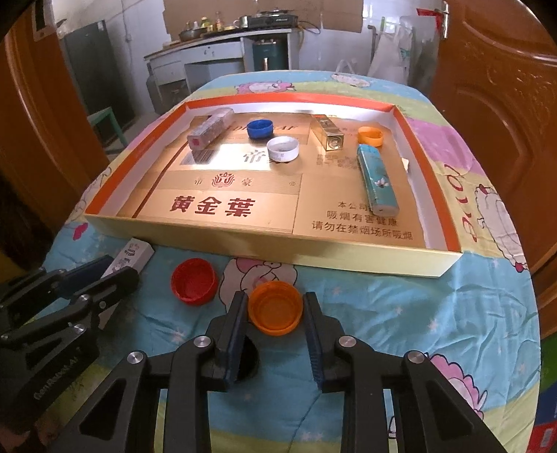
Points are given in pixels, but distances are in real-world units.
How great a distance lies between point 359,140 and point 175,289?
0.23 meters

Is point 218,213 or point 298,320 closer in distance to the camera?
point 298,320

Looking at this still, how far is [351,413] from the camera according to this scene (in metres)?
0.04

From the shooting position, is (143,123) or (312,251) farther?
(143,123)

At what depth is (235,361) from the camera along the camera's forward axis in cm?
7.2

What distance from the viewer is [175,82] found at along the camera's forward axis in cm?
149.7

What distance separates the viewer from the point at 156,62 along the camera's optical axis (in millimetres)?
1298

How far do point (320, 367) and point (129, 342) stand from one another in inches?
5.13

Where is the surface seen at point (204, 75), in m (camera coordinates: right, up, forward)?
(-0.636, 1.316, 1.583)

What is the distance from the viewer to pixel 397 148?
22.0 cm

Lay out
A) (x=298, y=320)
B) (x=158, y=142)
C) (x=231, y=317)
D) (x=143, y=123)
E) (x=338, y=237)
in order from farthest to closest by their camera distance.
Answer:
(x=143, y=123)
(x=158, y=142)
(x=338, y=237)
(x=298, y=320)
(x=231, y=317)

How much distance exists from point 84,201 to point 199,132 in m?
0.18

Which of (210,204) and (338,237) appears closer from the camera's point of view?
(338,237)

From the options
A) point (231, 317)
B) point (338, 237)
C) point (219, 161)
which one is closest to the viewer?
point (231, 317)

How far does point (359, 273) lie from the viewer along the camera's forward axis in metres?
0.14

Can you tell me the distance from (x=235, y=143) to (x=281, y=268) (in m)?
0.16

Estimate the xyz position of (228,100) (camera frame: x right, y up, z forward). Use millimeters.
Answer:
(-70, 179, 280)

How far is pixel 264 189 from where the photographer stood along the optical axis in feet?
0.62

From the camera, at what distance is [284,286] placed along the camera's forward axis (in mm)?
124

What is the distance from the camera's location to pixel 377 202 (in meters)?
0.16

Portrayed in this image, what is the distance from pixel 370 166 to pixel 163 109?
2.22 metres

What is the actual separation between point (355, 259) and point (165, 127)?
0.915 ft

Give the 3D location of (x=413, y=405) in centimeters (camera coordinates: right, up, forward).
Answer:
(4.0, -5.2, 4.2)
